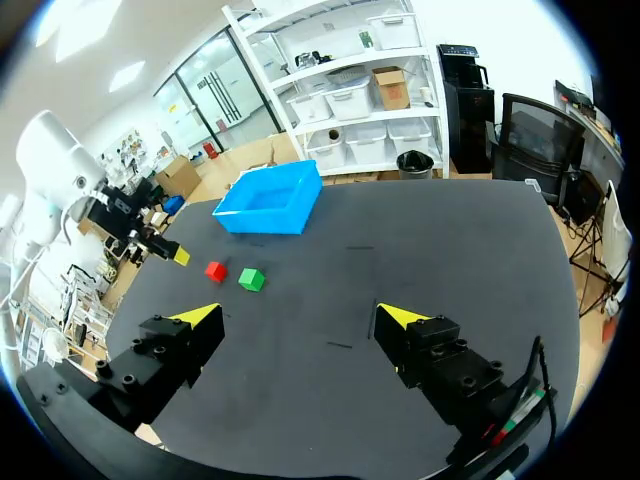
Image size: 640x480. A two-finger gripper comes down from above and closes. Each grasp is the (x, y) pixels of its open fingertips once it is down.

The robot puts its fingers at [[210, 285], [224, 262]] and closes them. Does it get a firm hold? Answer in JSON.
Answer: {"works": true}

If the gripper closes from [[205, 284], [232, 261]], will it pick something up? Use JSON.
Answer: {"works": true}

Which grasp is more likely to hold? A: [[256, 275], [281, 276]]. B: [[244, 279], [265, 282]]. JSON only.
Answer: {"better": "B", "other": "finger_hits_object"}

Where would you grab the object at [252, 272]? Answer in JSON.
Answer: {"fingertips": [[247, 297], [259, 268]]}

